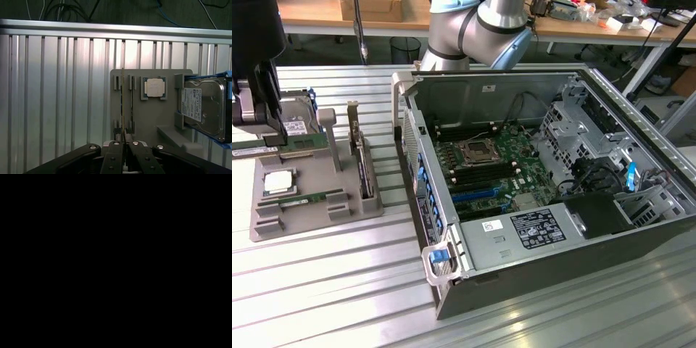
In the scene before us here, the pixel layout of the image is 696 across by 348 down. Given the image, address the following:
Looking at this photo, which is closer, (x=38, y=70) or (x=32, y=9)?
(x=38, y=70)

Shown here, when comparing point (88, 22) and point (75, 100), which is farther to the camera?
point (88, 22)

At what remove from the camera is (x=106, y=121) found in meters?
0.36

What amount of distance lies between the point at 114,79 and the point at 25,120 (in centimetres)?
24.8

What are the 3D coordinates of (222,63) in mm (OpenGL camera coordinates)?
(280, 65, -369)

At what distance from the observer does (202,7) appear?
1.23 meters

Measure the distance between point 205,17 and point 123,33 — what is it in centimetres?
125.4

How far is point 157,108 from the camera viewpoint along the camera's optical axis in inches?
14.00

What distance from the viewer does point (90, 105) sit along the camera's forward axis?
0.36 metres

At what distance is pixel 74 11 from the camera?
118.0 centimetres

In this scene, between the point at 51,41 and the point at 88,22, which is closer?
the point at 51,41

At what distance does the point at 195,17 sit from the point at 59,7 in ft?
3.81

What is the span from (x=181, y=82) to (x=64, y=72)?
0.926 feet

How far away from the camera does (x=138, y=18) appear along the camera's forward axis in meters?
1.20

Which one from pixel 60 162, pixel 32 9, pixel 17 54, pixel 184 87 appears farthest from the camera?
pixel 32 9

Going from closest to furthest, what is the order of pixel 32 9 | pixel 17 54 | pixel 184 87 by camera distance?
pixel 184 87
pixel 17 54
pixel 32 9

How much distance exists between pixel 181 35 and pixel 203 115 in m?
0.22

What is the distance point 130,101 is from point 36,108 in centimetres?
23.7

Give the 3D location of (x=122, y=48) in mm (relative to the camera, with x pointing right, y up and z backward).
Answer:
(17, 102, -361)

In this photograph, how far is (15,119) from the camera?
35.5cm

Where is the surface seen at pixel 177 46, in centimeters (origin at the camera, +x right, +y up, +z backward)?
(15.8, 10.8, -36.3)

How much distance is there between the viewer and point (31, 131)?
0.36 meters

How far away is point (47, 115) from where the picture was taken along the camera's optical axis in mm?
357
